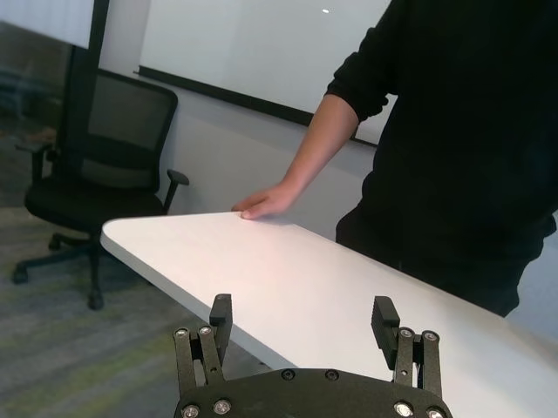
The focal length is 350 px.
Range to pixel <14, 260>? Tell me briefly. Somewhere near 1.60 meters.
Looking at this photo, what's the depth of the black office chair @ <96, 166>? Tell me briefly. Somewhere near 1.68 meters.
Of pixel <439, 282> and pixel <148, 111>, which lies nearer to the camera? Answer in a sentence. The nearer one is pixel <439, 282>.
